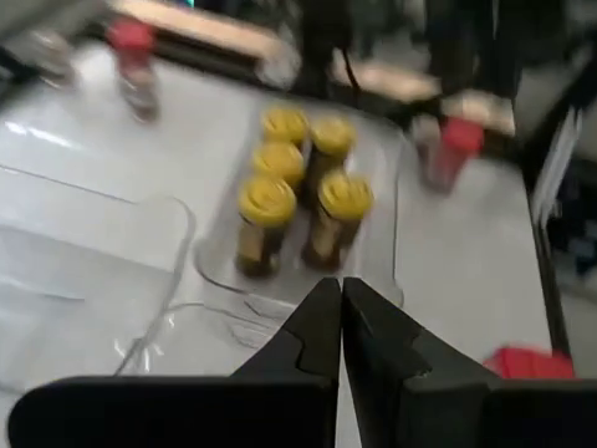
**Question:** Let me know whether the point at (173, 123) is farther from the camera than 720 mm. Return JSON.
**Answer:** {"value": false}

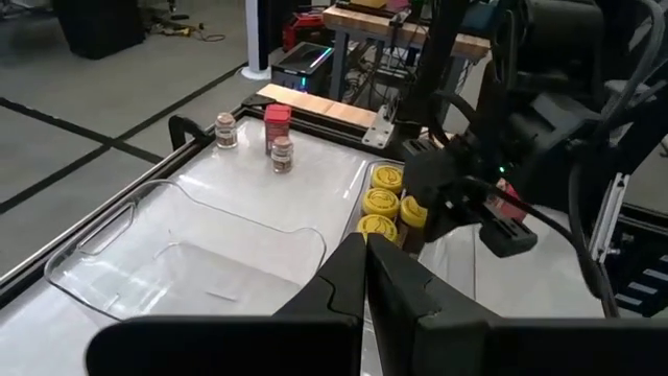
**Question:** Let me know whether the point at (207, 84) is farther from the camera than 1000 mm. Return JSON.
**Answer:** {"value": true}

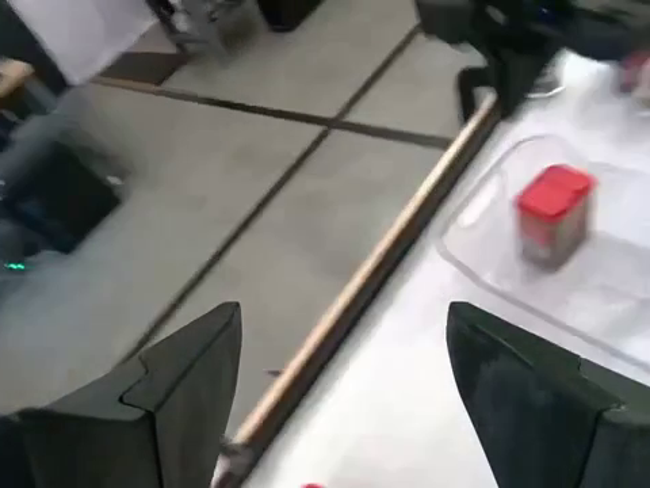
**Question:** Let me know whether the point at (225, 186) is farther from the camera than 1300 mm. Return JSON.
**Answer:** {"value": true}

